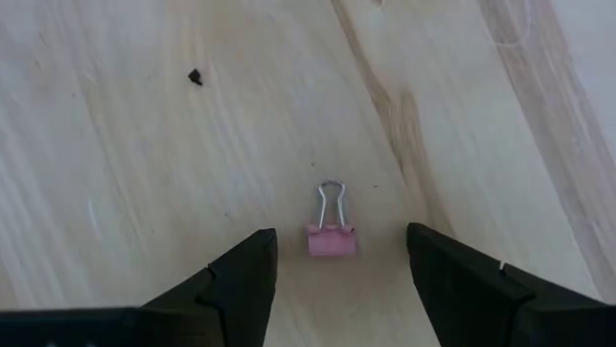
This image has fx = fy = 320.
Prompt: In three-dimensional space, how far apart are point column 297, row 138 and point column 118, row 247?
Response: 6.9 cm.

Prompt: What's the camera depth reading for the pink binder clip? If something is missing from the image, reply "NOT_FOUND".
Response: 10.2 cm.

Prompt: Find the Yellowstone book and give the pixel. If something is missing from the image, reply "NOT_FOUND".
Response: NOT_FOUND

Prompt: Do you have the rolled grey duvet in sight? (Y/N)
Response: N.

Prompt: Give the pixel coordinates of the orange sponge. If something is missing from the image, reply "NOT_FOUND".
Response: NOT_FOUND

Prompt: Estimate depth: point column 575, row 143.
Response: 10.1 cm.

